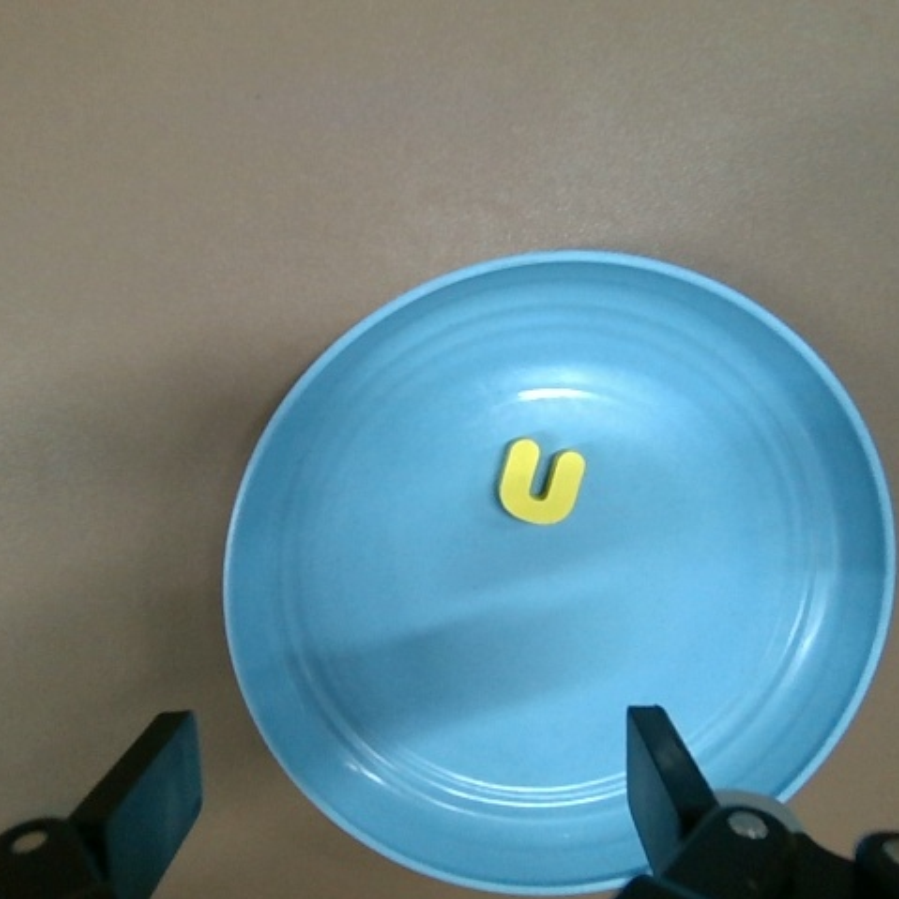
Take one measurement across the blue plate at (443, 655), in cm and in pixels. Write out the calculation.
Actual size ≈ 19.4 cm
Opposite edges: (258, 721), (855, 410)
Size in pixels = √((855 - 258)² + (721 - 410)²) = 673 px
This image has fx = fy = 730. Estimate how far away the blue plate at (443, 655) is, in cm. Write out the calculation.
Depth = focal length · actual size / size in pixels = 730 · 19.4 / 673 = 21.0 cm
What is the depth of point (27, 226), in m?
0.209
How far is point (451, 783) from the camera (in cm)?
23.8
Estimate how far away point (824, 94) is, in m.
0.213
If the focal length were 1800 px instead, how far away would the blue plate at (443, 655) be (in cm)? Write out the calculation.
Depth = focal length · actual size / size in pixels = 1800 · 19.4 / 673 = 51.9 cm
